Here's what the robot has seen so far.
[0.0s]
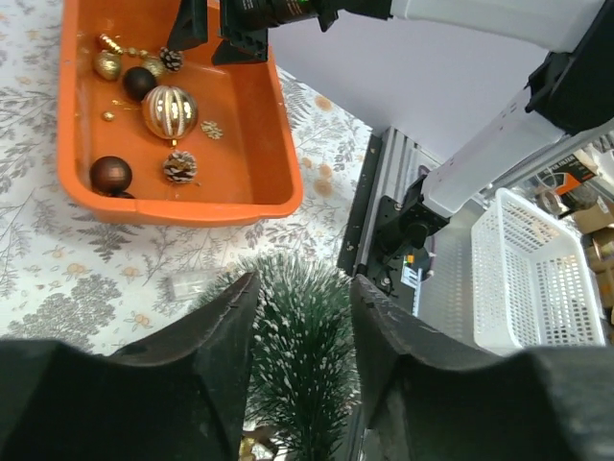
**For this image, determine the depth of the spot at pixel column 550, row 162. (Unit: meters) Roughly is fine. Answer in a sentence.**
The distance from the camera to the spot at pixel column 550, row 162 is 0.80 m.

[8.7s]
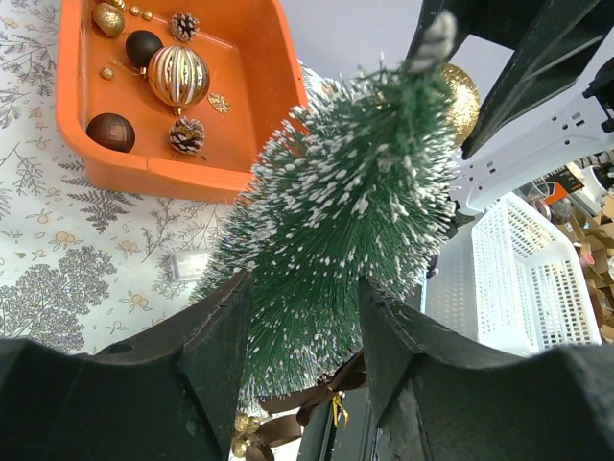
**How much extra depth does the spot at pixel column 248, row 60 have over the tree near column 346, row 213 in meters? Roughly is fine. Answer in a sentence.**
Taking the tree near column 346, row 213 as the reference, the spot at pixel column 248, row 60 is farther away by 0.48 m.

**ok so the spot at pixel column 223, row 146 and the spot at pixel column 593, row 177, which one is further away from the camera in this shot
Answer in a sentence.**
From the camera's viewpoint, the farther of the spot at pixel column 223, row 146 and the spot at pixel column 593, row 177 is the spot at pixel column 593, row 177.

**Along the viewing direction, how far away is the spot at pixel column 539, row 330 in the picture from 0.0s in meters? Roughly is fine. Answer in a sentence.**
As far as I can tell, the spot at pixel column 539, row 330 in the picture from 0.0s is 0.79 m from the camera.

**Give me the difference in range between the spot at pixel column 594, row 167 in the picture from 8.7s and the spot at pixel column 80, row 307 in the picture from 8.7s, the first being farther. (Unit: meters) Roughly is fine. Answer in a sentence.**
Depth-wise, the spot at pixel column 594, row 167 in the picture from 8.7s exceeds the spot at pixel column 80, row 307 in the picture from 8.7s by 0.96 m.

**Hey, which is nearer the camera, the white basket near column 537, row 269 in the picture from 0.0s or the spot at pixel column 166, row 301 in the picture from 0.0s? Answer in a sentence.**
Of the white basket near column 537, row 269 in the picture from 0.0s and the spot at pixel column 166, row 301 in the picture from 0.0s, the shallower in depth is the spot at pixel column 166, row 301 in the picture from 0.0s.

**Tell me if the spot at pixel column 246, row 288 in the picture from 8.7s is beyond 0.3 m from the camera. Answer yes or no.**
No

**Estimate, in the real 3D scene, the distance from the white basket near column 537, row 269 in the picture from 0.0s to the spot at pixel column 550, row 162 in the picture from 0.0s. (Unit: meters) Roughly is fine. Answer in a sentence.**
Measured point to point, the white basket near column 537, row 269 in the picture from 0.0s and the spot at pixel column 550, row 162 in the picture from 0.0s are 0.25 m apart.

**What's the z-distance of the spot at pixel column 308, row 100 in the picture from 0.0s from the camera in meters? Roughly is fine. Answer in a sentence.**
The distance between the lens and the spot at pixel column 308, row 100 in the picture from 0.0s is 0.76 m.

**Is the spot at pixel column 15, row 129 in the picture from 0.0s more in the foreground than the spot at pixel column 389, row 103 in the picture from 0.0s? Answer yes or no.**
Yes

